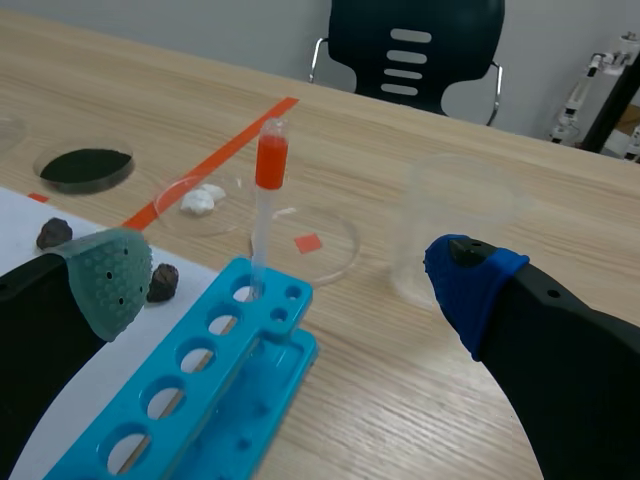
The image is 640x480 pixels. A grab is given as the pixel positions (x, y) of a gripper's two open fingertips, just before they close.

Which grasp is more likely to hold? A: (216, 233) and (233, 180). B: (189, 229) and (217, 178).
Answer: B

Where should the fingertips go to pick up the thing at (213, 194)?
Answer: [[180, 196], [227, 206]]

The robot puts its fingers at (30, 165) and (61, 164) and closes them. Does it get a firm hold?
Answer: Yes

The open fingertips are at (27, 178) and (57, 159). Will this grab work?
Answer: No

